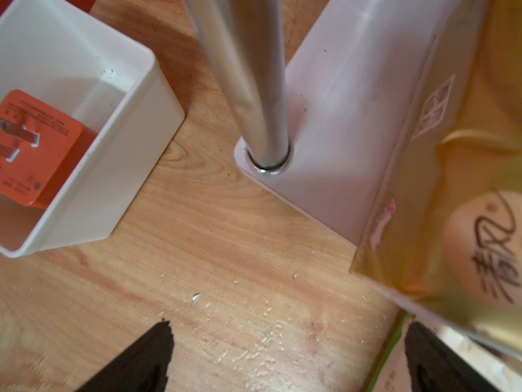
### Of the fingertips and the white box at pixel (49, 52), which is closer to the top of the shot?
the white box at pixel (49, 52)

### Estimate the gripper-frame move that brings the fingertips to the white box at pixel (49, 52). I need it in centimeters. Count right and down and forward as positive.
(-18.4, -10.1, 14.9)

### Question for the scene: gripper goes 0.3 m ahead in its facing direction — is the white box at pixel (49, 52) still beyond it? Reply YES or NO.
NO

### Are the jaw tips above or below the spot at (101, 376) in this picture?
above

